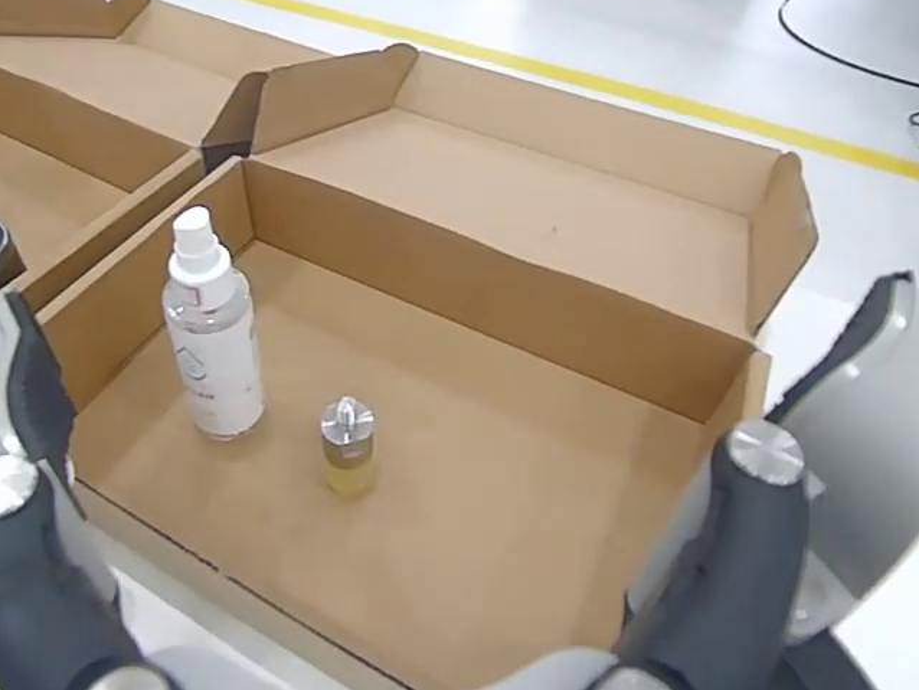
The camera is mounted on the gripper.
To drag the small bottle at pixel x=209, y=294 toward the centre of the photo, which way should it be pulled, left or right?
(A) left
(B) right
B

Where would you grab the small bottle at pixel x=209, y=294, its left or right side, to pull it out toward the nearest side edge of the image?
(A) left
(B) right
A

